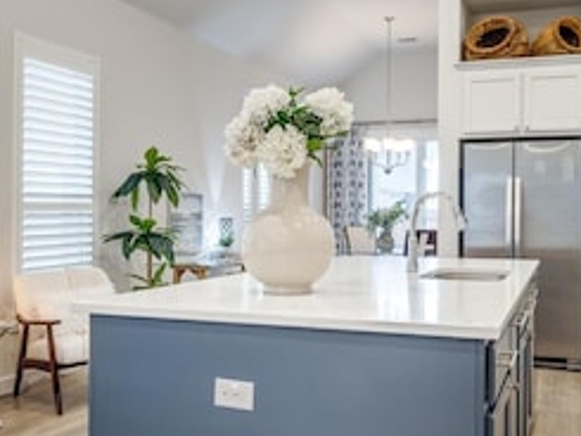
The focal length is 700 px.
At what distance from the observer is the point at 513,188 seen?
5.40 m

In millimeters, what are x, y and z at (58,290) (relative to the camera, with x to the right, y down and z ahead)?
(-1536, 482, 4805)

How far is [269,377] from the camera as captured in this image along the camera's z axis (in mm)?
1972

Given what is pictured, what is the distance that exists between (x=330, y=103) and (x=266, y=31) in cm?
580

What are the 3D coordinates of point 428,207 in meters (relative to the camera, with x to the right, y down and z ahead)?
(1.91, -0.15, 9.51)

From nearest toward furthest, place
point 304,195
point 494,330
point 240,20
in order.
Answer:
point 494,330, point 304,195, point 240,20

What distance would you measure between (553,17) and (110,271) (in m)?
4.45

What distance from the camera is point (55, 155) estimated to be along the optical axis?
5.35 meters

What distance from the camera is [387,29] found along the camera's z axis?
8982 millimetres

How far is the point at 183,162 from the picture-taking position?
715 cm

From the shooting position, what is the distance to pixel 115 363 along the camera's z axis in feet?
7.15

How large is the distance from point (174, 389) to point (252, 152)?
0.79m

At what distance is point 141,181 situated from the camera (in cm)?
604

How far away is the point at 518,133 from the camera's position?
5.46 metres

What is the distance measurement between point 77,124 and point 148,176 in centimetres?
72

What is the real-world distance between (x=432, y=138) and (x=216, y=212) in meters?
3.79

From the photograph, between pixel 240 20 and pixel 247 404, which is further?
pixel 240 20

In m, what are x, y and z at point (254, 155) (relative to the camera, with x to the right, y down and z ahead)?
(-0.11, -0.21, 2.33)

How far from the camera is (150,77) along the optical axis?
653 cm

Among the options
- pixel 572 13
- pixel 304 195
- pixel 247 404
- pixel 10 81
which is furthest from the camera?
pixel 572 13

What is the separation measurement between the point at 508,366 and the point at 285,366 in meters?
0.76

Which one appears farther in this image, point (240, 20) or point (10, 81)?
point (240, 20)

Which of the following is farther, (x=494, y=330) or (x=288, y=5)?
(x=288, y=5)
